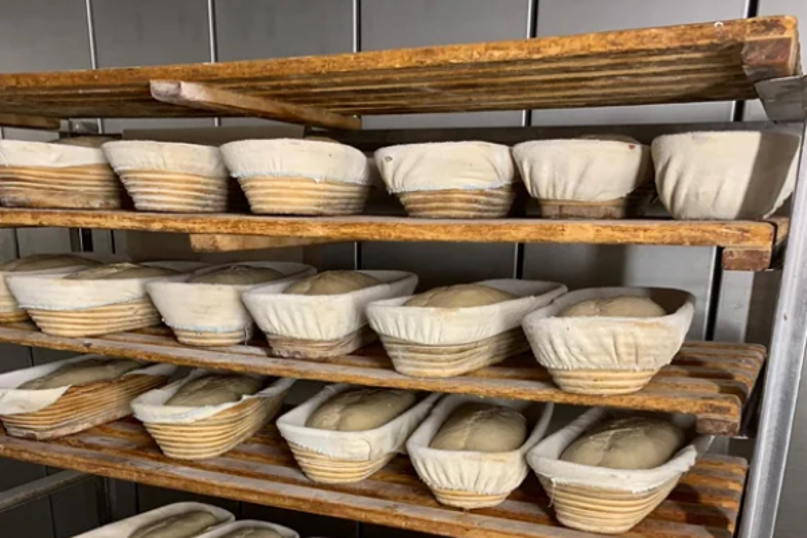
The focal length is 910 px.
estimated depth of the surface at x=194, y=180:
1.31 metres
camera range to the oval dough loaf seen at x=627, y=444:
1.18 metres
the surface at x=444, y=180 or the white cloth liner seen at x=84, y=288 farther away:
the white cloth liner seen at x=84, y=288
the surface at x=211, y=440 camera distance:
1.36 metres
